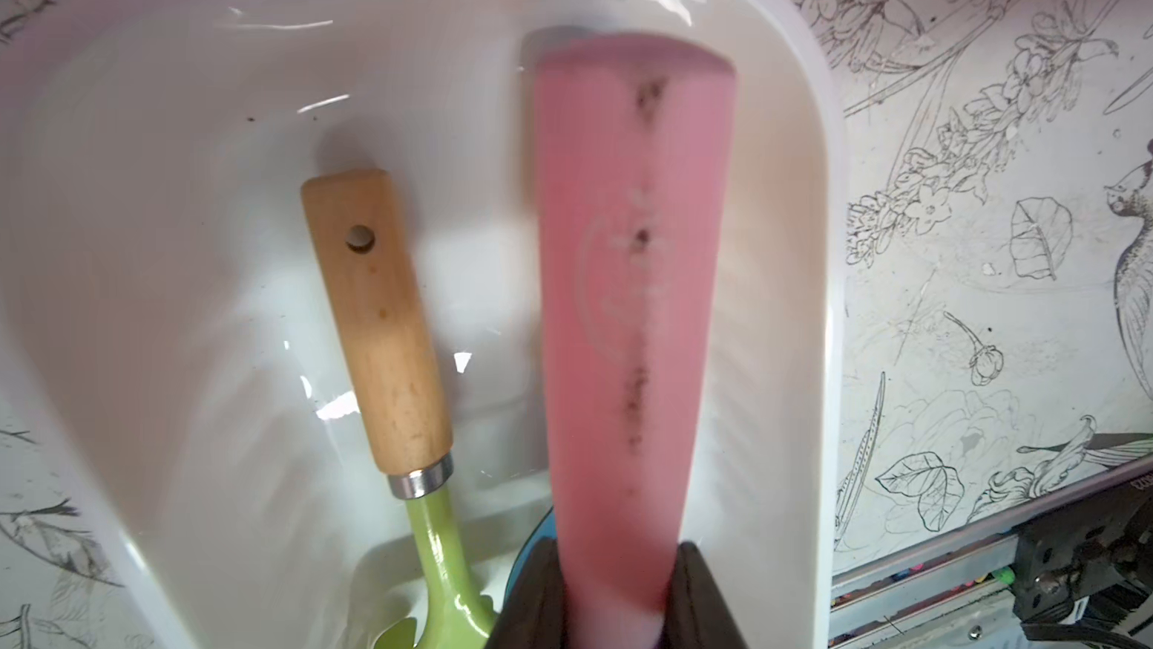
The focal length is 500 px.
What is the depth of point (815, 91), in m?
0.103
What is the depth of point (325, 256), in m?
0.129
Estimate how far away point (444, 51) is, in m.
0.139
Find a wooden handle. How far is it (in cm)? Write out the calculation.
Location: (352, 211)
Opposite edges: (341, 173), (420, 469)
Size in pixels = sqrt((420 - 341)**2 + (469 - 173)**2) = 306 px
Actual size ~ 8.0 cm
Depth = focal length * actual size / size in pixels = 500 * 8.0 / 306 = 13.1 cm
